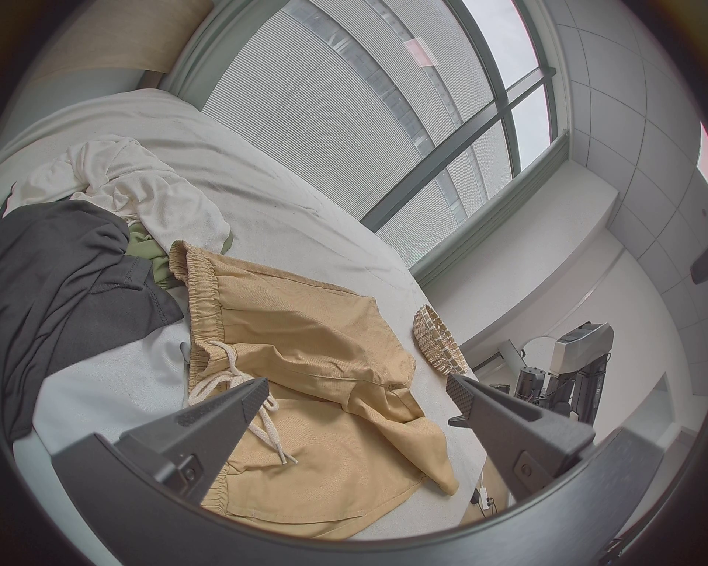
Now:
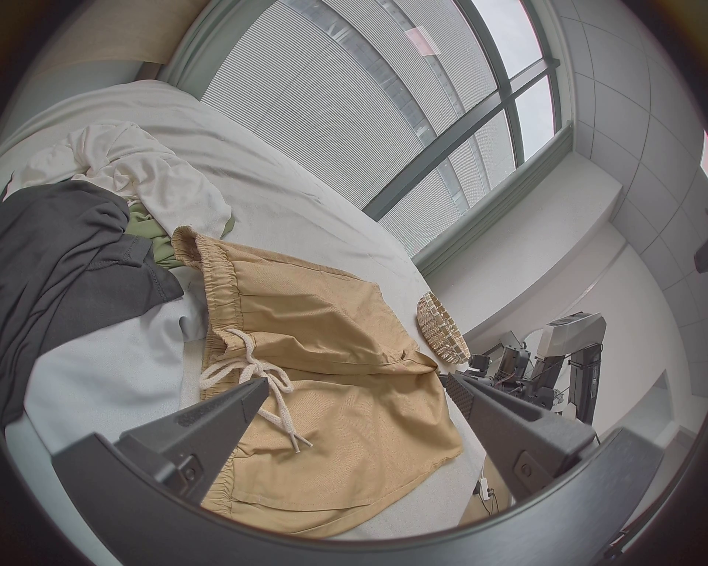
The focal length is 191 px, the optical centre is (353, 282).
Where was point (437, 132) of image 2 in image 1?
[435, 141]
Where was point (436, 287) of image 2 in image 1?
[433, 298]
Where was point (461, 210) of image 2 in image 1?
[458, 220]
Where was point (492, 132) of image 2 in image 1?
[489, 142]
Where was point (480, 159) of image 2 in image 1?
[477, 168]
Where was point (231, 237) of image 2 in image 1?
[229, 256]
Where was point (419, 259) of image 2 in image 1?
[417, 270]
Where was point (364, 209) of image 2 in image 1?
[362, 220]
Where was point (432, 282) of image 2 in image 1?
[429, 293]
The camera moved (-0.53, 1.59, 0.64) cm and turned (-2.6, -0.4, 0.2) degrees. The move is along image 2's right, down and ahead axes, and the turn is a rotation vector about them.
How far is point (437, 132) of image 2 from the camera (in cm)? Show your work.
Match in image 1: (435, 141)
Lens distortion: too large to triangulate
Depth ≈ 108.4 cm
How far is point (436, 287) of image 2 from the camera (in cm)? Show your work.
Match in image 1: (433, 298)
Lens distortion: small
With the camera's turn undone = (433, 298) rotated by (2.6, 0.4, -0.2) degrees = (434, 289)
Parallax in x = 434 - 436 = -2 px, too small to triangulate
Depth ≈ 195.4 cm
